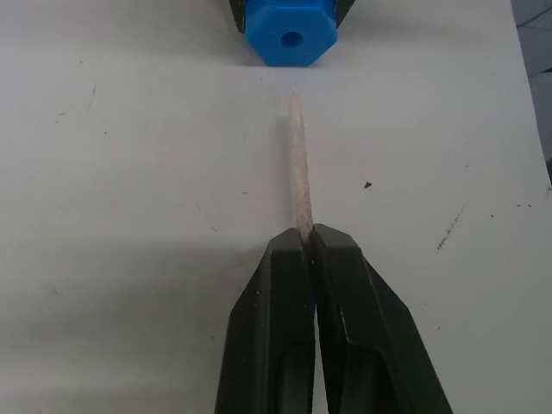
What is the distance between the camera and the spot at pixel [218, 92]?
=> roughly 12.3 cm
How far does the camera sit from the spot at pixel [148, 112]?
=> roughly 11.9 cm
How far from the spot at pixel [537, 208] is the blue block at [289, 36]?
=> roughly 10.8 cm
